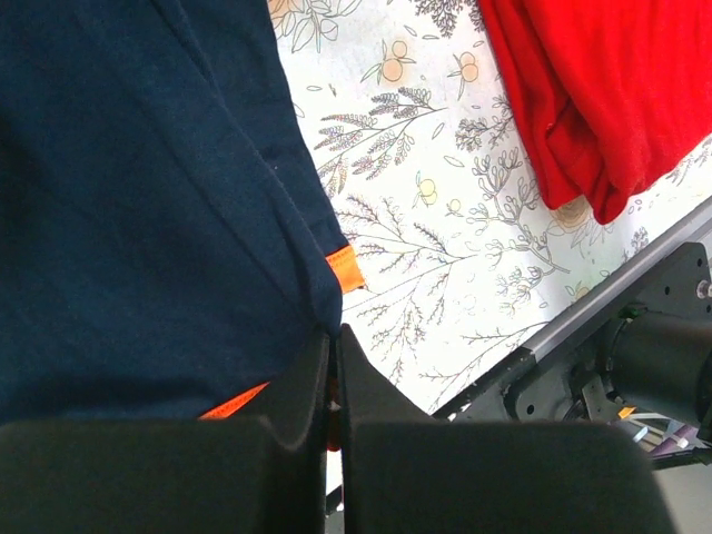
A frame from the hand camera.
checking depth order, the spot at column 617, row 26 or the spot at column 46, row 45 nearer the camera?
spot at column 46, row 45
In this picture, how far from the camera is the spot at column 17, row 96? (Unit: inches) A rough figure will do. Just the number.
6
I'd like the distance from the camera to the spot at column 215, row 76. (Unit: inches) A rough figure will do. Just the number.
7
The spot at column 439, row 161 and the spot at column 196, row 176: which one is nearer to the camera?
spot at column 196, row 176
camera to the spot at column 470, row 46 distance pls
(Unit: inches) A rough figure will do. Just the number.
10
Judging from the image, how far is the spot at column 196, row 176 from the spot at column 17, row 96? (Unit: inches) A rough figure will do. Just the number.
2
